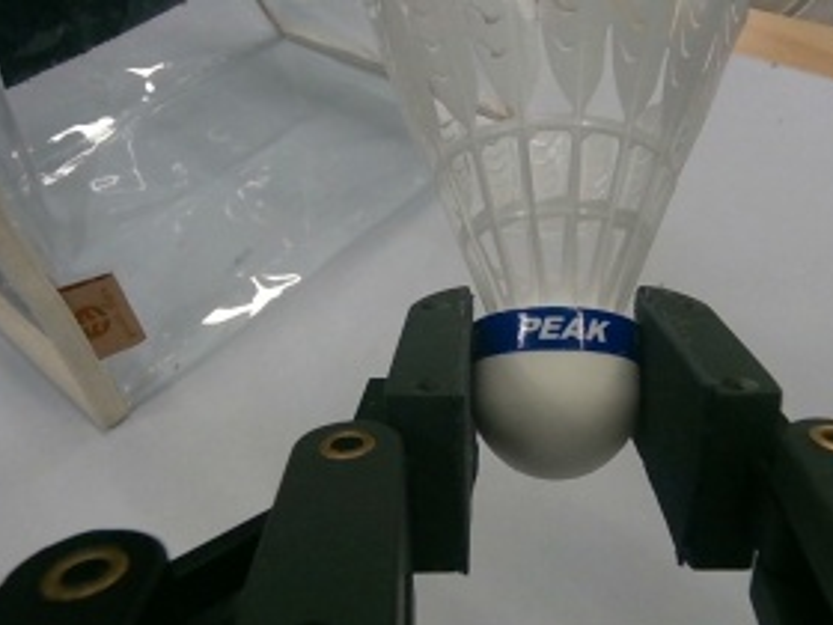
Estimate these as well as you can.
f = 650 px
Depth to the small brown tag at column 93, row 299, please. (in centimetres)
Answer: I'd say 22.1 centimetres.
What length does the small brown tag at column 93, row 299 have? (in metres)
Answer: About 0.027 metres, I think.
